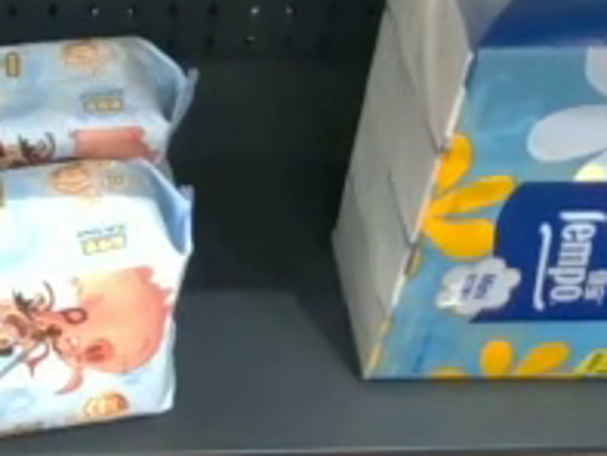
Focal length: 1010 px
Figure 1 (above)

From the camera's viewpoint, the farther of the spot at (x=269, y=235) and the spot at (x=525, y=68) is the spot at (x=269, y=235).
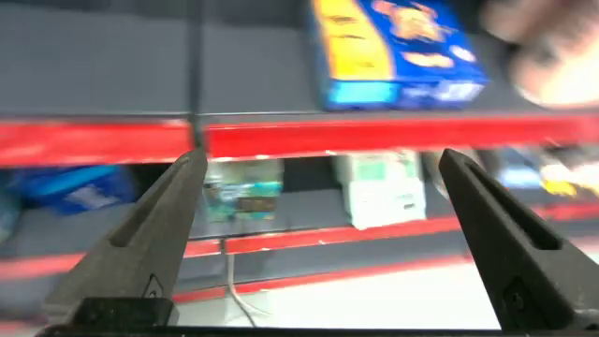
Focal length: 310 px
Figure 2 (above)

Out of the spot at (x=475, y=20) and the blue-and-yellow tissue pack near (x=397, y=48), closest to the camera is the blue-and-yellow tissue pack near (x=397, y=48).
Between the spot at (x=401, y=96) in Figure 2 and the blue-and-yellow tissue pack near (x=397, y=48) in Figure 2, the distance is 1.9 inches.
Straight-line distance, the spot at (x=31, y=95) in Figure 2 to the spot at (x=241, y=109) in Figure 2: 7.1 inches.
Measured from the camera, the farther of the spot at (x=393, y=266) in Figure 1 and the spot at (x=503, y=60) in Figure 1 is the spot at (x=393, y=266) in Figure 1.
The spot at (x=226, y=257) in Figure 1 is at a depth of 20.8 inches.
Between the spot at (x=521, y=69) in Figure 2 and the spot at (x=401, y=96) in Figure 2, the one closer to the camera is the spot at (x=401, y=96) in Figure 2.
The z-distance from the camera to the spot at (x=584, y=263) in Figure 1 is 17.5 inches.
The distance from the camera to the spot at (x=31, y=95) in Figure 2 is 10.5 inches.
